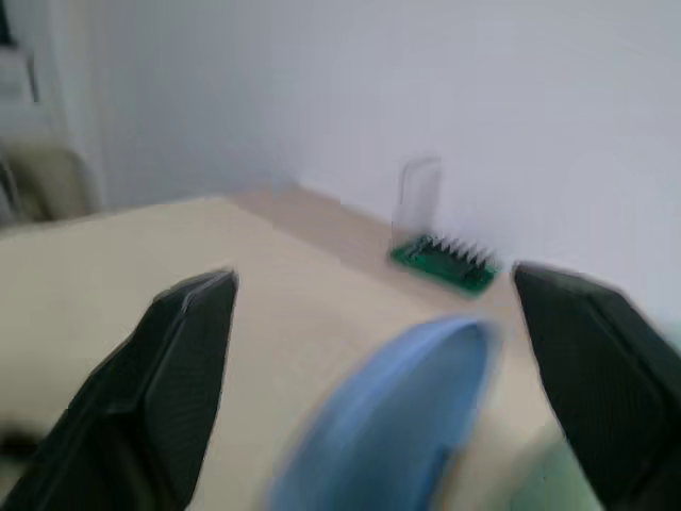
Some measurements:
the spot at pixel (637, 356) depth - 6 cm
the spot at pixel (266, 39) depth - 83 cm
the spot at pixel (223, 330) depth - 9 cm
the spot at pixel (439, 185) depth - 71 cm
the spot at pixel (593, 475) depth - 7 cm
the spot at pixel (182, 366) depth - 7 cm
